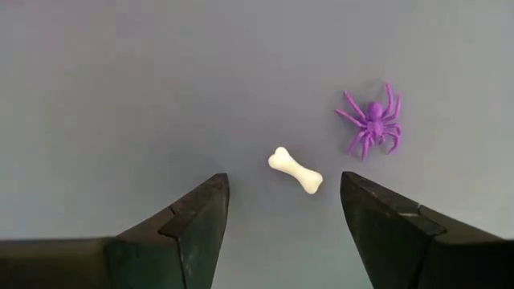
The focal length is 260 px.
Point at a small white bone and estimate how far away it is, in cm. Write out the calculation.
Pixel: (283, 163)
Endpoints: (273, 154), (318, 187)
Span in pixels = √((318 − 273)² + (187 − 154)²) = 56 px
Physical span ≈ 2.4 cm
Depth = focal length × physical span / span in pixels = 260 × 2.4 / 56 = 11.1 cm
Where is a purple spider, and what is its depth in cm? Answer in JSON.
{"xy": [373, 125], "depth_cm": 11.1}
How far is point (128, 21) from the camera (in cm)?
9.2
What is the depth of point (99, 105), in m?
0.095
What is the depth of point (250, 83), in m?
0.102
